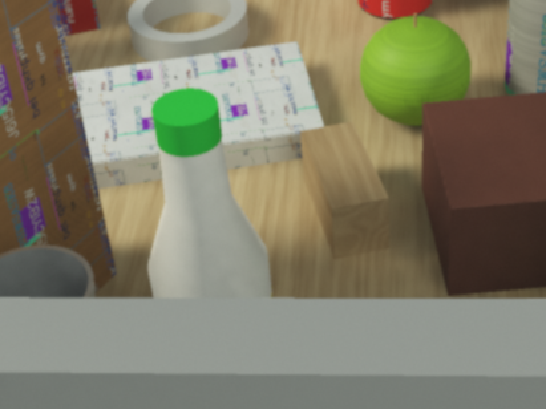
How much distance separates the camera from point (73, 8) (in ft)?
3.371

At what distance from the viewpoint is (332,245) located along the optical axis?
78.5 cm

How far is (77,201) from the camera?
2.406 feet

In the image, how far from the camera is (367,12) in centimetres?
102.7

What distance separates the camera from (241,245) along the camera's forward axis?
56.4cm

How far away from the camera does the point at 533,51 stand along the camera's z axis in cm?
86.8

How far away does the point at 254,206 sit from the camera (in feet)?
2.751

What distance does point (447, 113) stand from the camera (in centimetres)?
78.2

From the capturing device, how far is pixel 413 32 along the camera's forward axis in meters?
0.859
